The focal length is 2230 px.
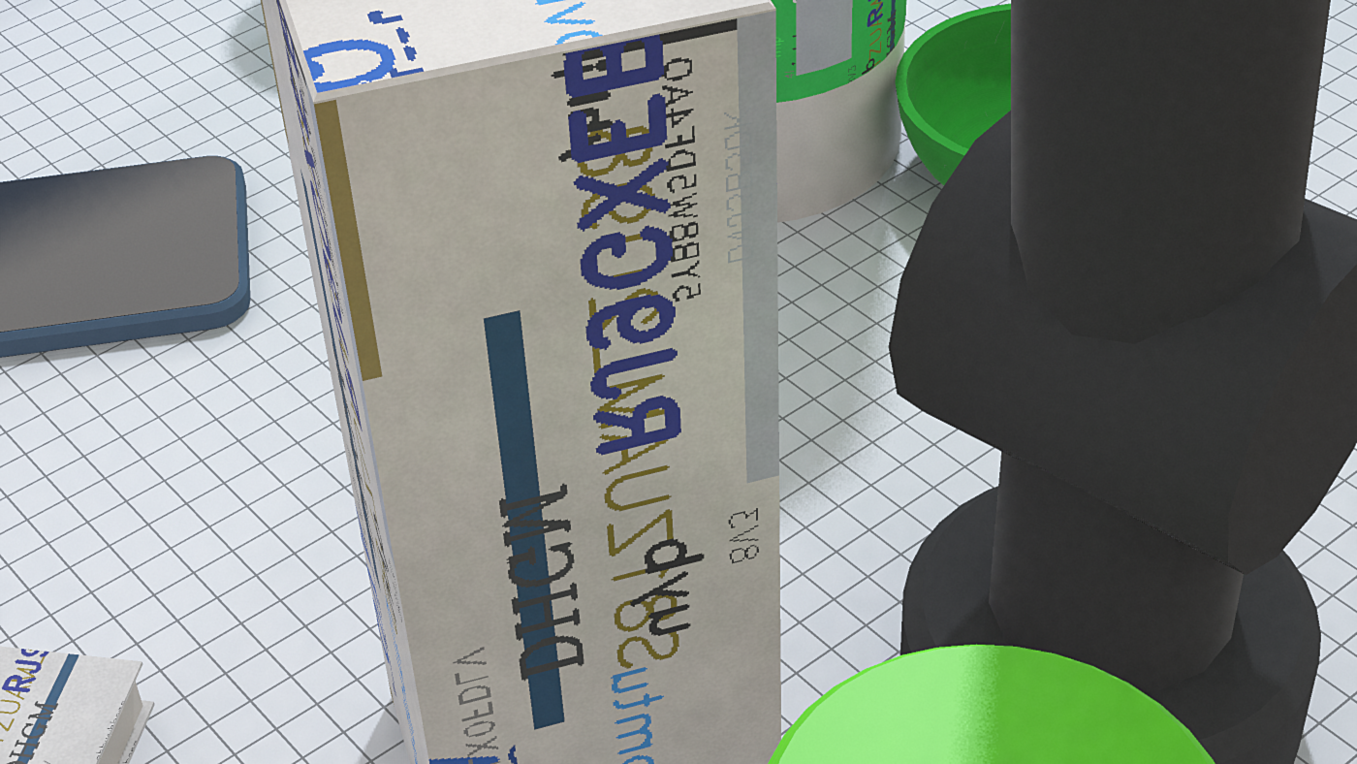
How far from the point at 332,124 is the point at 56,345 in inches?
11.66

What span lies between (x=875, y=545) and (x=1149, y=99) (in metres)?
0.20

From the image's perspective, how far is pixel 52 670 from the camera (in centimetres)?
48.3

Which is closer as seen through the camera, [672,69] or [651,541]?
[672,69]

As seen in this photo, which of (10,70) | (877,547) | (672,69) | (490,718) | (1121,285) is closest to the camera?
(672,69)

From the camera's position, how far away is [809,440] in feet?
1.80

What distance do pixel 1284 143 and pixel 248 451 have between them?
0.29m

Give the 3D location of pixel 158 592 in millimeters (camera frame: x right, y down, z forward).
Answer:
(-121, 49, 519)

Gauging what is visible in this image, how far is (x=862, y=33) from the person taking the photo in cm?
58.7

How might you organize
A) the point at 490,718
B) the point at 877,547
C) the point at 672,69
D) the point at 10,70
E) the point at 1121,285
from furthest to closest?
the point at 10,70
the point at 877,547
the point at 490,718
the point at 1121,285
the point at 672,69

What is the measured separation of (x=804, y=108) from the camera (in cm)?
59.1

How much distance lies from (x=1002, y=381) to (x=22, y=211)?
329mm

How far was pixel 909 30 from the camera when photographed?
0.68m

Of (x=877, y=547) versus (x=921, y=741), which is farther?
(x=877, y=547)

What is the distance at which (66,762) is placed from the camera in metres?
0.46

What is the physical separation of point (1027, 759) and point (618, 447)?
0.09 m

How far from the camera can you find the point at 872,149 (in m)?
0.62

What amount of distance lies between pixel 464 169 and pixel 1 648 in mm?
222

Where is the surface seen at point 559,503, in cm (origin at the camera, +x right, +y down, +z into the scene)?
(-2.0, 2.0, 37.2)

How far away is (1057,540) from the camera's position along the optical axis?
16.58 inches

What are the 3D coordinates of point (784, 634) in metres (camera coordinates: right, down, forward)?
(0.024, 0.057, 0.503)

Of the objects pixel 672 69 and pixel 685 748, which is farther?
pixel 685 748

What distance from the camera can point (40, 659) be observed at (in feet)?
1.59
